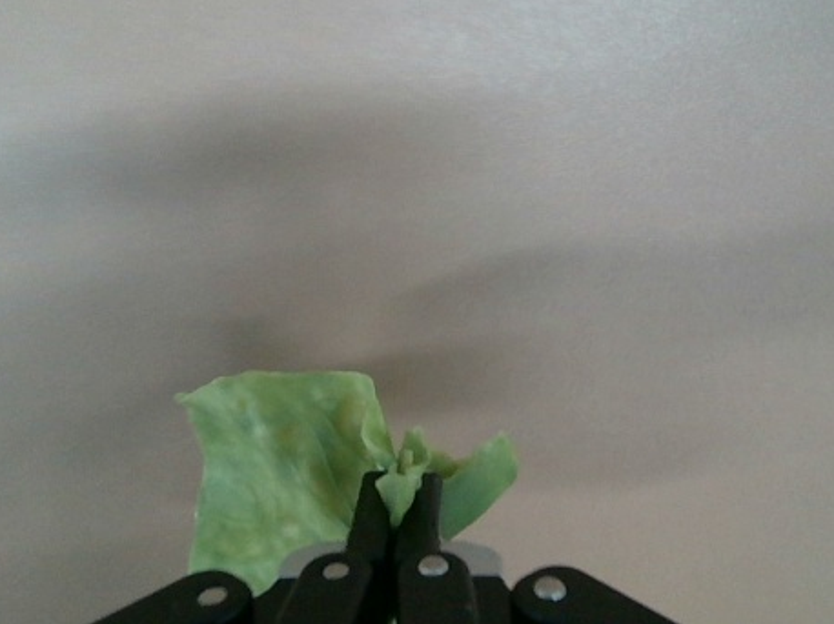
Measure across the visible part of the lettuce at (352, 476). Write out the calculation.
Actual size ~ 8.0 cm
Edge pixels: (201, 486), (515, 466)
Size in the image = sqrt((515 - 201)**2 + (486 - 466)**2) = 315 px
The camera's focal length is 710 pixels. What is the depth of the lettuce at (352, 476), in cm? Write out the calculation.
Distance from the camera = focal length * actual size / size in the image = 710 * 8.0 / 315 = 18.0 cm
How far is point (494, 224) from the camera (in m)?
0.255
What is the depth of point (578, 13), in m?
0.237
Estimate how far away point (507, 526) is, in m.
0.288
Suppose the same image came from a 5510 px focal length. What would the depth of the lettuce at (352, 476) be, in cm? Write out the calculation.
Distance from the camera = focal length * actual size / size in the image = 5510 * 8.0 / 315 = 139.9 cm
